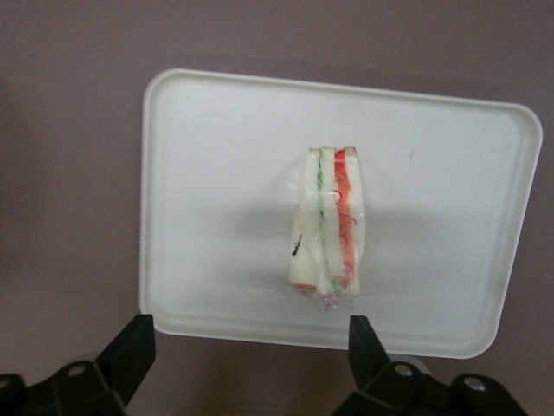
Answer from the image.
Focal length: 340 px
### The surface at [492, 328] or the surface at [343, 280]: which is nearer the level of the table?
the surface at [492, 328]

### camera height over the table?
about 33.3 cm

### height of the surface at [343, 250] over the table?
about 2.4 cm

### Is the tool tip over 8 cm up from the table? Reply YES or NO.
YES

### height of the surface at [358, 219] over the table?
about 1.7 cm

